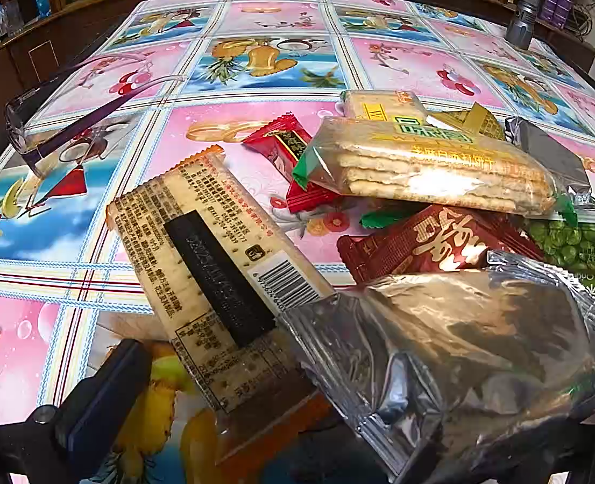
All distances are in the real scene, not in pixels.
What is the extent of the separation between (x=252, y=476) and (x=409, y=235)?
0.10m

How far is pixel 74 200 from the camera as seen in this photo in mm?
158

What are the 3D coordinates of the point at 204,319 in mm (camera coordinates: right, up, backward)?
(-29, -25, -100)

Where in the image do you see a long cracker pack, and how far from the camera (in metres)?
(214, 269), 0.111 metres

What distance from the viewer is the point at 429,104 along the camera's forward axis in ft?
0.73

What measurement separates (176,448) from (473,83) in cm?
34.8

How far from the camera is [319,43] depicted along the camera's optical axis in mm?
286

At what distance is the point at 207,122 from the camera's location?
7.79 inches

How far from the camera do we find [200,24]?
0.34 metres

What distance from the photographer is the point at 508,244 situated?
10.2 centimetres

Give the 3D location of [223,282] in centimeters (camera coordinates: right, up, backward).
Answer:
(-2.5, -1.4, -10.8)

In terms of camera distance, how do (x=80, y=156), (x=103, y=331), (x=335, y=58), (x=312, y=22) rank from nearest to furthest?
1. (x=103, y=331)
2. (x=80, y=156)
3. (x=335, y=58)
4. (x=312, y=22)

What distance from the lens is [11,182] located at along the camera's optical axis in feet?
0.56

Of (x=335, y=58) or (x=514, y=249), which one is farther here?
(x=335, y=58)

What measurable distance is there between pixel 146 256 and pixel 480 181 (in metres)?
0.13

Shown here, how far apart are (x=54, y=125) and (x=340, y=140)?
24.6 cm

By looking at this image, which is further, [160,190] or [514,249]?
[160,190]

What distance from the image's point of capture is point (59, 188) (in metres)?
0.16
